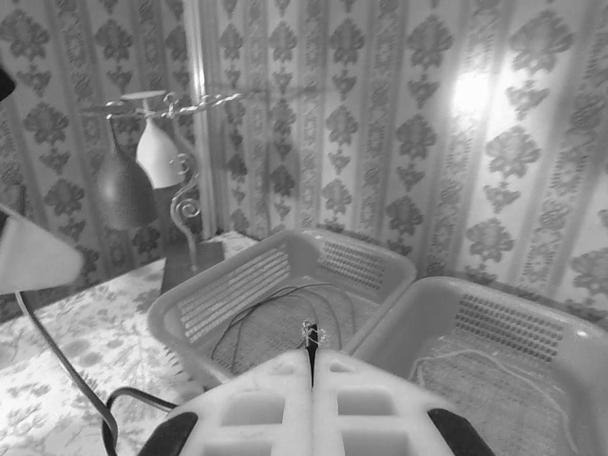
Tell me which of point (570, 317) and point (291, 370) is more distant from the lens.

point (570, 317)

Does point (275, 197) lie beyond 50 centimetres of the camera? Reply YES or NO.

YES

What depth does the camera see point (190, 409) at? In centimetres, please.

6.5 centimetres

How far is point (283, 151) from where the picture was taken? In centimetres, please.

77.1 centimetres

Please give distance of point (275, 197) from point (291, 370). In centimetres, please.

75.7 centimetres

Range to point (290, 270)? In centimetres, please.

71.7 centimetres

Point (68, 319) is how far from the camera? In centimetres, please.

60.8 centimetres

